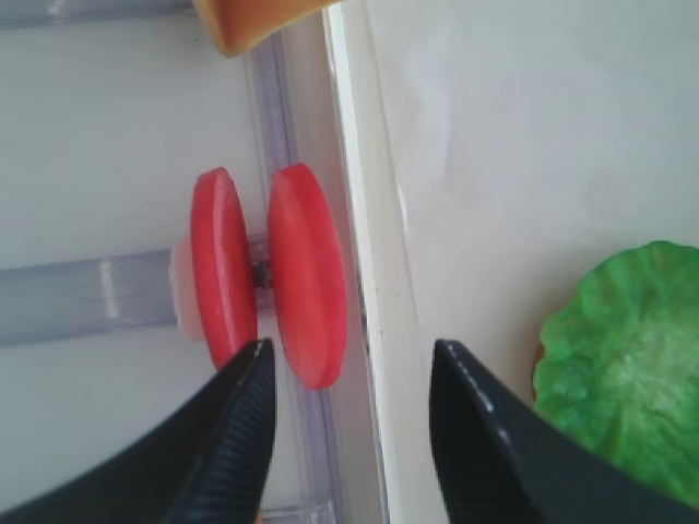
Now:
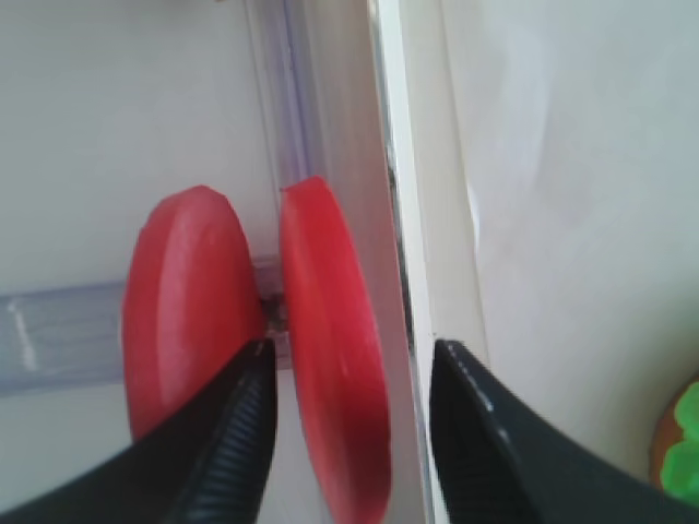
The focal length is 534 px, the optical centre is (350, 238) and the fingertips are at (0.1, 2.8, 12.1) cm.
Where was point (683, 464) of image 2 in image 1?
[547, 372]
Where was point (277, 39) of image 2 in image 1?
[267, 85]
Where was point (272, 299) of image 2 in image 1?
[260, 264]
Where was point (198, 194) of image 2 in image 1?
[221, 173]
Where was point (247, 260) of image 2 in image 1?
[244, 235]
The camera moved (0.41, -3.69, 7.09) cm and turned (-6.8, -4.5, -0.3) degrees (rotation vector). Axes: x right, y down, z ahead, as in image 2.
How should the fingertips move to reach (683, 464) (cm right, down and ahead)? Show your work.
Match in image 1: (547, 372)
Lens distortion: small
With the camera's turn undone = (547, 372) rotated by (6.8, 4.5, 0.3) degrees = (590, 311)
Parallax in y = 311 − 464 = -153 px
Pixels from centre = 311 − 238 = 73 px
Depth = (focal length × move down − pixels from centre × move ahead) ÷ parallax = (534 × (-3.69) − 73 × 7.09) ÷ (-153) = (-1970.46 − 517.57) ÷ (-153) = -2488.03 ÷ (-153) = 16.3 cm
Right of the camera = (x − centre x) × depth ÷ focal length = (683 − 350) × 16.3 ÷ 534 = 10.2 cm
Down from the camera = (y − centre y) × depth ÷ focal length = (464 − 238) × 16.3 ÷ 534 = 6.9 cm
From the fingertips = (right, down, depth) − fingertips = (10.2, 6.9, 16.3) − (0.1, 2.8, 12.1) = (10.1, 4.1, 4.2) cm
Would closing now pinch that exact spot? no
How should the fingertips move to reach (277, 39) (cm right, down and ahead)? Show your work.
Match in image 1: (267, 85)
Lens distortion: small
With the camera's turn undone = (267, 85) rotated by (6.8, 4.5, 0.3) degrees = (308, 15)
Parallax in x = 308 − 277 = 31 px
Pixels from centre = 308 − 350 = -42 px
Depth = (focal length × move right − pixels from centre × move ahead) ÷ parallax = (534 × 0.41 − (-42) × 7.09) ÷ 31 = (218.94 − (-297.78)) ÷ 31 = 516.72 ÷ 31 = 16.7 cm
Right of the camera = (x − centre x) × depth ÷ focal length = (277 − 350) × 16.7 ÷ 534 = -2.3 cm
Down from the camera = (y − centre y) × depth ÷ focal length = (39 − 238) × 16.7 ÷ 534 = -6.2 cm
From the fingertips = (right, down, depth) − fingertips = (-2.3, -6.2, 16.7) − (0.1, 2.8, 12.1) = (-2.4, -9.0, 4.6) cm
Would closing now pinch that exact spot? no
